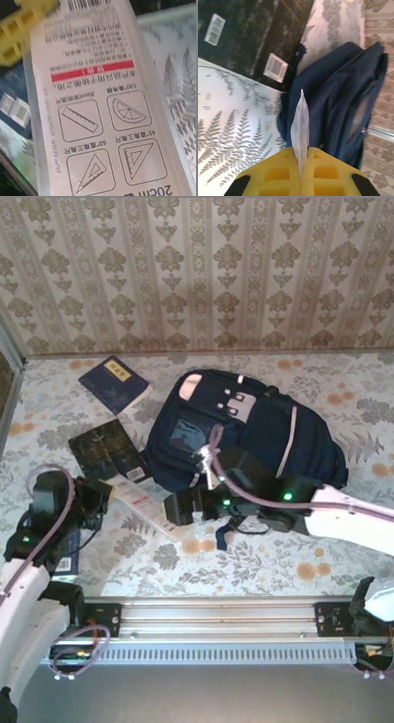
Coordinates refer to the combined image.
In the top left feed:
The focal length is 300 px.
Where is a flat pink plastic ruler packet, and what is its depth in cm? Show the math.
Pixel: (113, 136)
Endpoints: (41, 168), (170, 119)
Span in the image = √((170 − 41)² + (168 − 119)²) = 138 px
Actual span ≈ 8.0 cm
Distance = focal length × actual span / span in the image = 300 × 8.0 / 138 = 17.4 cm
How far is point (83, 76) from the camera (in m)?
0.19
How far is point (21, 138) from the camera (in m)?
0.41
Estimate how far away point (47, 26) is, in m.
0.21
